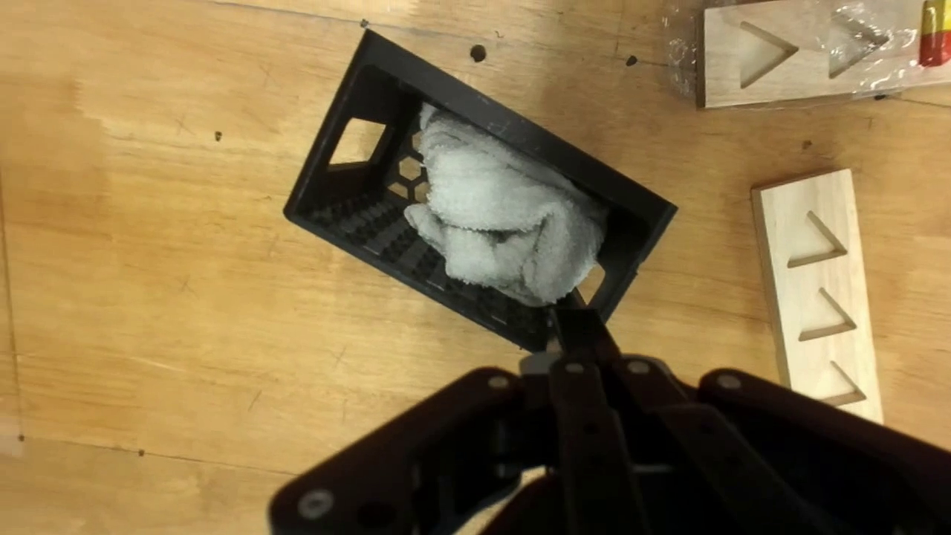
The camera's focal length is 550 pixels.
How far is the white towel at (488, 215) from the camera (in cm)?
25.1
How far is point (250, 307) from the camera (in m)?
0.363
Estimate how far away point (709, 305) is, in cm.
35.3
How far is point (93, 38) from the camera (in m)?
0.330
